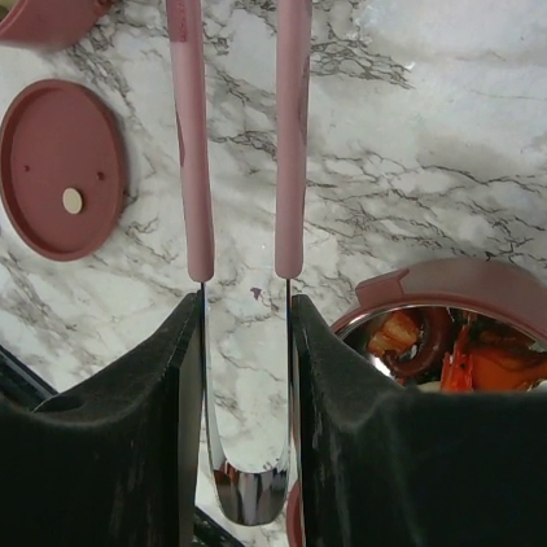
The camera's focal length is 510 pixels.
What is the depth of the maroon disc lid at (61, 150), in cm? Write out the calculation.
True size ~ 14.2 cm
Edge pixels: (61, 81), (61, 259)
Size in the image = 259 - 81 = 178 px
Distance from the camera = focal length * true size / size in the image = 510 * 14.2 / 178 = 40.7 cm
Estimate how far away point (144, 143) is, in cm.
38.1
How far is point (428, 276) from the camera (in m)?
0.241
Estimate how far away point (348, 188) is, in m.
0.319
